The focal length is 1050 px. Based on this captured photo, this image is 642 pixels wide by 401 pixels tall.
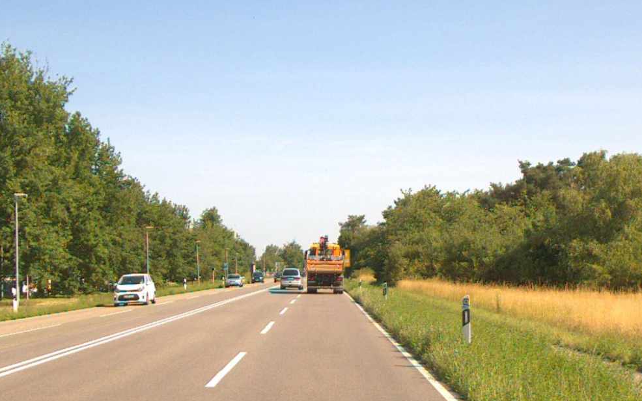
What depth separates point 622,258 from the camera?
7217 centimetres

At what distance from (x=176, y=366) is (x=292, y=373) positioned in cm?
219

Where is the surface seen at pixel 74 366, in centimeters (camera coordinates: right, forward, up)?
(-395, 1682, -253)

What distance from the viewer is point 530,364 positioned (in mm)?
14243

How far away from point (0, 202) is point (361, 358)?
145 ft

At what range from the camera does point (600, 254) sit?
7474 cm

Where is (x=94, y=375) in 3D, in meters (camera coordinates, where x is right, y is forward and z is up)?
(-3.32, 15.43, -2.45)

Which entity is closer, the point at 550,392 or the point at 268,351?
the point at 550,392

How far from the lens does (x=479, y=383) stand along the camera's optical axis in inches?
507

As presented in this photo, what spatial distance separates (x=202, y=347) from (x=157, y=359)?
267cm

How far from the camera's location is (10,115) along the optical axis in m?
60.3

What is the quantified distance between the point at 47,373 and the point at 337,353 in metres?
6.19

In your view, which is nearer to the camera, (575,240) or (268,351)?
(268,351)

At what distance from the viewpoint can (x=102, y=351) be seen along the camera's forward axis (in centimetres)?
1989

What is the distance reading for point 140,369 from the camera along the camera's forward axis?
54.1 ft

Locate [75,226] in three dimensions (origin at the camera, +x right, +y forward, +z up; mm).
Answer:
(-17321, 74919, -1817)

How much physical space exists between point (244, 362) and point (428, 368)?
3228 millimetres

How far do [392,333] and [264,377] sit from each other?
1129 cm

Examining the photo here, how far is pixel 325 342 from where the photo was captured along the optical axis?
2330cm

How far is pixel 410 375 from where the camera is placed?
15.7 meters

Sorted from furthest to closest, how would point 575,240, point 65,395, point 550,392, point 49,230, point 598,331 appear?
point 575,240 → point 49,230 → point 598,331 → point 65,395 → point 550,392

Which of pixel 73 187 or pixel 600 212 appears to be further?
pixel 600 212

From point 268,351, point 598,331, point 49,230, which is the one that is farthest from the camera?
point 49,230
